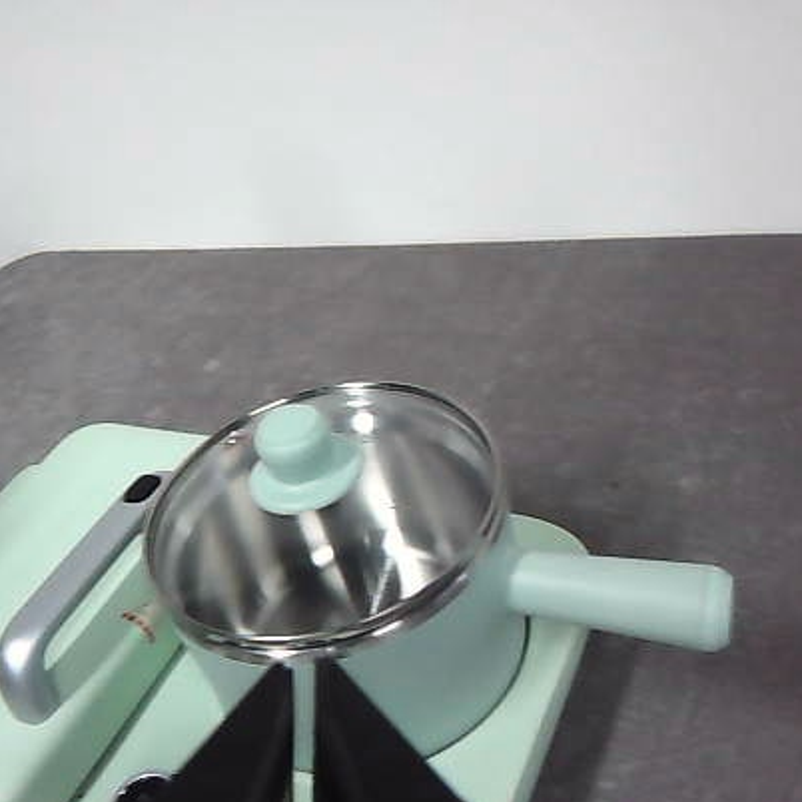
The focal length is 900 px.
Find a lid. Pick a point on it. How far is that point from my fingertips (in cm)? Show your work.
Where the fingertips would meet: at (306, 691), depth: about 12.3 cm
Lid: at (338, 509), depth: about 36.7 cm
Forward = object depth - fingertip depth = 36.7 - 12.3 = 24.4 cm
Right of the fingertips: about 1.5 cm
Down from the fingertips: about -1.6 cm
Straight-line distance = sqrt(forward^2 + right^2 + down^2) = sqrt(24.4^2 + 1.5^2 + (-1.6)^2) = 24.5 cm
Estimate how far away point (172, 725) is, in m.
0.43
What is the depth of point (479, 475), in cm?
37.1
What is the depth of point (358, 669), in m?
0.34
